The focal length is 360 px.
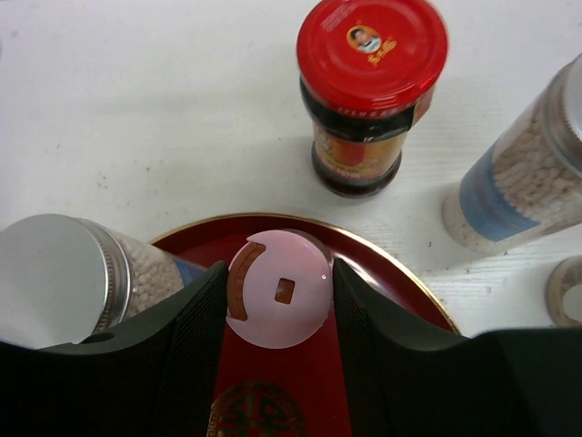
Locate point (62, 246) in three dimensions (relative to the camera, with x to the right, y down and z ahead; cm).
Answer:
(-8.2, 0.9, 12.7)

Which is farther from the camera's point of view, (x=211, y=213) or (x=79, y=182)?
(x=79, y=182)

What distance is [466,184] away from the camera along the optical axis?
21.8cm

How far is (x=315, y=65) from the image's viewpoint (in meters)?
0.15

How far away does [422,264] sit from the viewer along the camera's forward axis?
10.20 inches

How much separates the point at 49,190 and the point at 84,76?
4.48 inches

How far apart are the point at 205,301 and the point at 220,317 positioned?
0.068ft

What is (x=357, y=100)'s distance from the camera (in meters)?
0.15

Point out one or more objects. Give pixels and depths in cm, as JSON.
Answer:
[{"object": "pink-capped bottle", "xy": [279, 287], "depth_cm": 14.3}, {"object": "dark red plate", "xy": [382, 273], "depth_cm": 24.9}, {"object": "red-lidded jar", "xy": [373, 91], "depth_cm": 14.9}]

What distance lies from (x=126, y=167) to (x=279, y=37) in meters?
0.18

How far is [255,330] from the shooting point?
0.14m

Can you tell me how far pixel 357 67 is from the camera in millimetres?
152

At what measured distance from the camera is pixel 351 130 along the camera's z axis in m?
0.17

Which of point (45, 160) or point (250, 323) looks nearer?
point (250, 323)

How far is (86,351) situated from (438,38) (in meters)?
0.17

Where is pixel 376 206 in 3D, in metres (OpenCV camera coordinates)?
(0.064, -0.012, 0.273)

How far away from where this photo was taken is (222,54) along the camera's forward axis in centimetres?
32.3

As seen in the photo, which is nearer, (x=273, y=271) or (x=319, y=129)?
(x=273, y=271)
